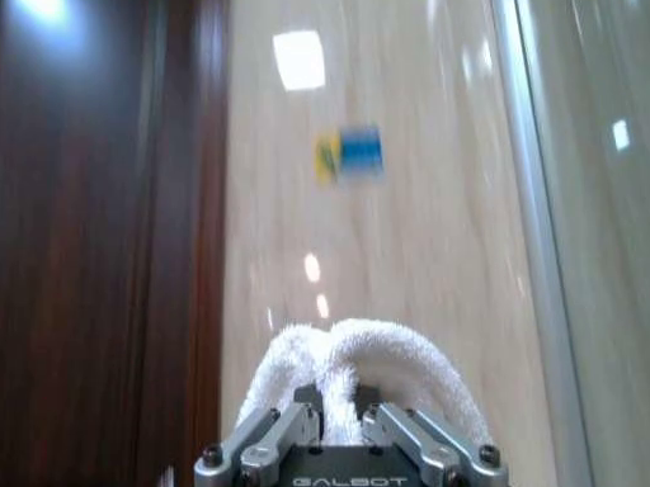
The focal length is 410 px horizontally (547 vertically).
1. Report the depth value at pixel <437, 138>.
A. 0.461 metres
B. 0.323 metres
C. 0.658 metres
C.
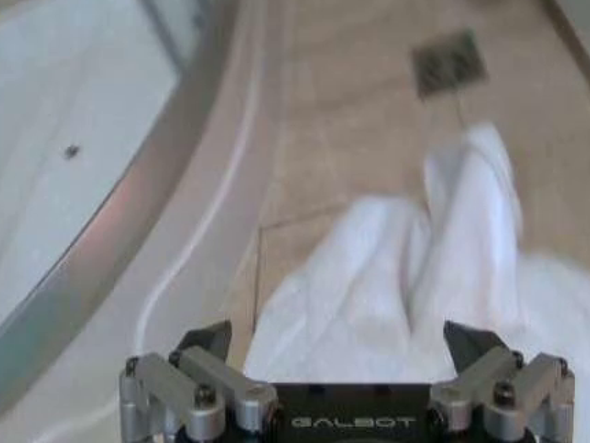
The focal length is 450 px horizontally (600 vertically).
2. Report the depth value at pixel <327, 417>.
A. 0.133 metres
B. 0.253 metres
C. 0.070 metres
A.
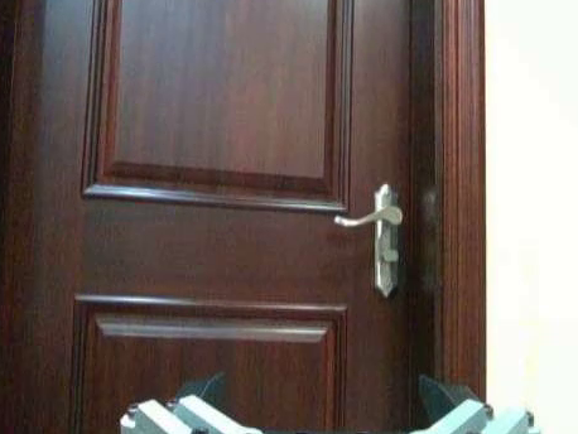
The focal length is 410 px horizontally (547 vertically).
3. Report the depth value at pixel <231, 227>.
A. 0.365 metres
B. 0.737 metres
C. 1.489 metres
B.
